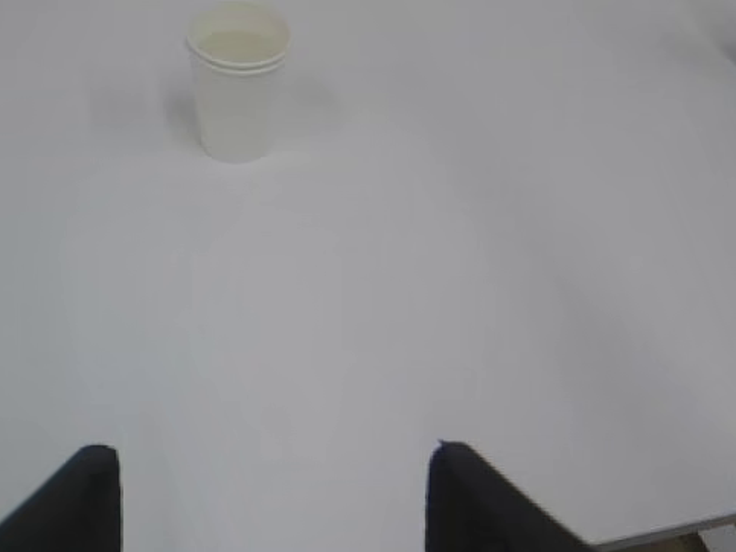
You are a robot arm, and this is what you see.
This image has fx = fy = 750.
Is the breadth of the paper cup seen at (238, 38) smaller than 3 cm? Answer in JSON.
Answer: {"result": false}
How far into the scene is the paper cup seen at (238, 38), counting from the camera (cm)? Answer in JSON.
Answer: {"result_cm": 52.1}
